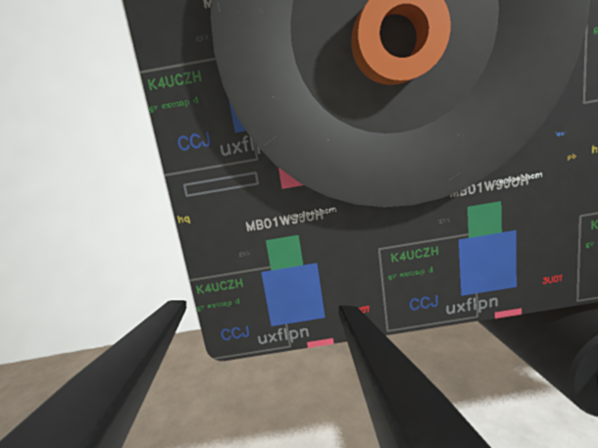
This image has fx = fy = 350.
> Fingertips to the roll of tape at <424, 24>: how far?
Approximately 211mm.
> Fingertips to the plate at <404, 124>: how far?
Approximately 184mm.
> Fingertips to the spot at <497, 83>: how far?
Approximately 233mm.
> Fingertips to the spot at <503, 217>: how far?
Approximately 232mm.
